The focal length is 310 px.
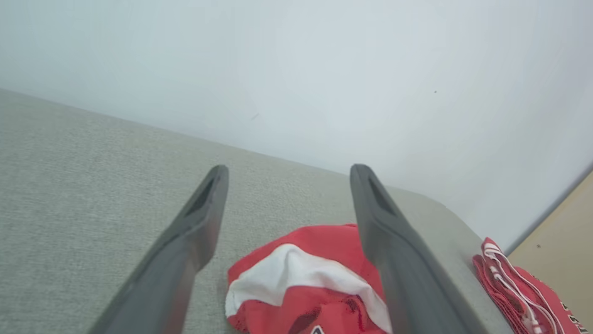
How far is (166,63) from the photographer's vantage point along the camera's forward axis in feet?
1.63

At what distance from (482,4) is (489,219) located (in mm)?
736

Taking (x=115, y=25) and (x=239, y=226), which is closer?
(x=239, y=226)

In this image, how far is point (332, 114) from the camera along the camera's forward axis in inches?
25.73

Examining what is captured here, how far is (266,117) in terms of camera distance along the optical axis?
60.7 centimetres

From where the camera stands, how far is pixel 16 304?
0.16 m

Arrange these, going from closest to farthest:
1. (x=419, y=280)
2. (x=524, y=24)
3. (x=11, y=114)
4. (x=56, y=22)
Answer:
(x=419, y=280) → (x=11, y=114) → (x=56, y=22) → (x=524, y=24)

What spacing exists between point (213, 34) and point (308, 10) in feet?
0.56

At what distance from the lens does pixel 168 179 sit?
29.9 cm

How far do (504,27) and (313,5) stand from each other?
46.4 centimetres

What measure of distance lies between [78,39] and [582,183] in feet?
4.91

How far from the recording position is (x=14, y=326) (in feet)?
0.48

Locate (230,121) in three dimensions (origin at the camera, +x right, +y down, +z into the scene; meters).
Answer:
(-0.128, -0.090, 0.588)

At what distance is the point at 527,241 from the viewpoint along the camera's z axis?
3.814 feet

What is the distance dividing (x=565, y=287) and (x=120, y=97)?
1.45 meters

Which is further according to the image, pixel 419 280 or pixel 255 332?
pixel 255 332

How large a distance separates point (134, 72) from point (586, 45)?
108.7cm

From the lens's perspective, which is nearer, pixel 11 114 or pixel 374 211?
pixel 374 211

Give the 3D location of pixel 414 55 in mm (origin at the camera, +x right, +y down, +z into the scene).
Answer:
(250, -236, 641)

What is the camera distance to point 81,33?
0.43m

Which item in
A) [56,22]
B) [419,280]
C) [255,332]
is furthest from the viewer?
[56,22]

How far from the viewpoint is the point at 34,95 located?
45.3cm

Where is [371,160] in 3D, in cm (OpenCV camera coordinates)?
(18.5, -1.6, 75.2)
